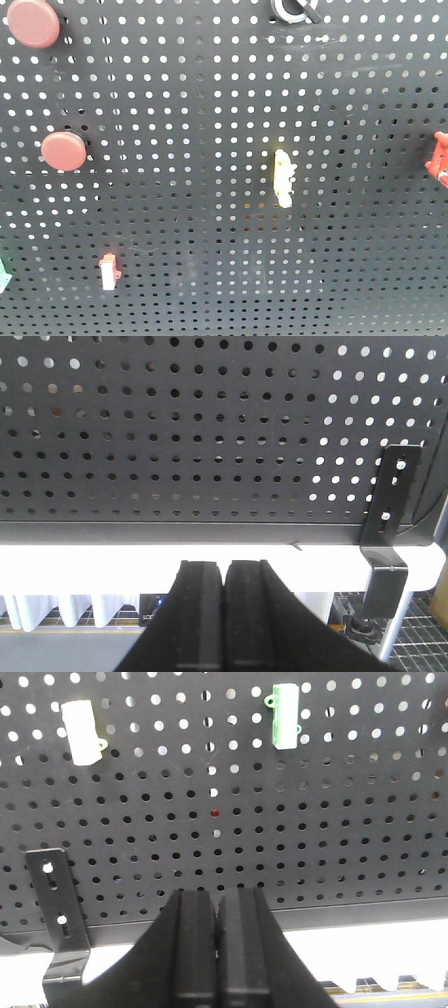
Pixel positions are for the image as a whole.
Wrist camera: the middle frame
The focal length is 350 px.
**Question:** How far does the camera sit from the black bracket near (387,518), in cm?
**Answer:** 29.2 cm

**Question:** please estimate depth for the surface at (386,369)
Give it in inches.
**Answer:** 9.4 in

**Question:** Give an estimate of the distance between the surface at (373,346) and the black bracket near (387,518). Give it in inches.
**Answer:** 5.4 in

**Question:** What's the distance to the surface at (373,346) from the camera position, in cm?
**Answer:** 23.2 cm

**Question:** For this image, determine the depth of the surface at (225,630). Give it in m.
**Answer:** 0.077 m

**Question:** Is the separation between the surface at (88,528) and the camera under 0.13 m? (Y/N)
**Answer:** N

